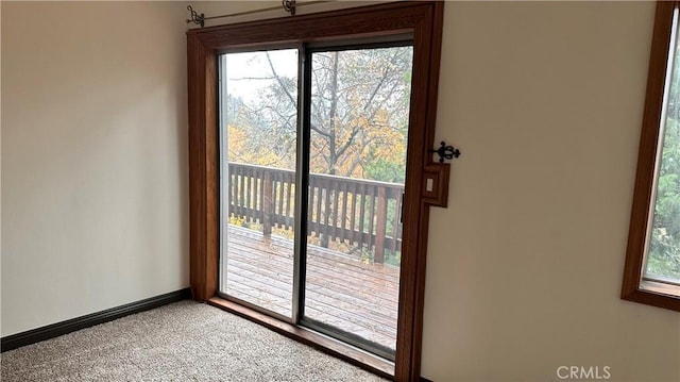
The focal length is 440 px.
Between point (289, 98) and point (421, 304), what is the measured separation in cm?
145

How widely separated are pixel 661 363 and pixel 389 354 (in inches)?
50.0

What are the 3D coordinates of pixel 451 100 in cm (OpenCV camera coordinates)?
(50, -40, 198)

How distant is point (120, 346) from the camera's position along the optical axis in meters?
2.55

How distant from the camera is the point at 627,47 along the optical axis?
157 centimetres

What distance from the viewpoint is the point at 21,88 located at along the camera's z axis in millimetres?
2311

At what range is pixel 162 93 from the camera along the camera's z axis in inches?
115

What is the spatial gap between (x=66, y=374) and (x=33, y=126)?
4.31 ft

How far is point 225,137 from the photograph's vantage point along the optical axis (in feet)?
10.2

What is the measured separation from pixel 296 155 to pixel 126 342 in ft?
4.87

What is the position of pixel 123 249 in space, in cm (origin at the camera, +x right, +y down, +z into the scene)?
(-141, 38, 288)

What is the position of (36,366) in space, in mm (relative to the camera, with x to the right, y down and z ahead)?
(-1585, 916, 2307)

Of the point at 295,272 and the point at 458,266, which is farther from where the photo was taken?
the point at 295,272

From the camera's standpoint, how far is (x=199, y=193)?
3119 mm

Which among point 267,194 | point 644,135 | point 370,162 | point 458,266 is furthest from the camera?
point 267,194

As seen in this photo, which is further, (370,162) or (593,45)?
(370,162)

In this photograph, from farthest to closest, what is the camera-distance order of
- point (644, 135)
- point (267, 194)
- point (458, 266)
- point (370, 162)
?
point (267, 194)
point (370, 162)
point (458, 266)
point (644, 135)

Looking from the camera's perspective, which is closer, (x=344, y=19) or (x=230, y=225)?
(x=344, y=19)

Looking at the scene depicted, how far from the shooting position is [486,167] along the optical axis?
193 cm

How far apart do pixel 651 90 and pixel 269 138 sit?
206 centimetres

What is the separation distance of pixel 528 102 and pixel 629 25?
0.41m

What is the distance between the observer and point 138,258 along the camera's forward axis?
2.97 metres

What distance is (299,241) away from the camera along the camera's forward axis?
2779 millimetres
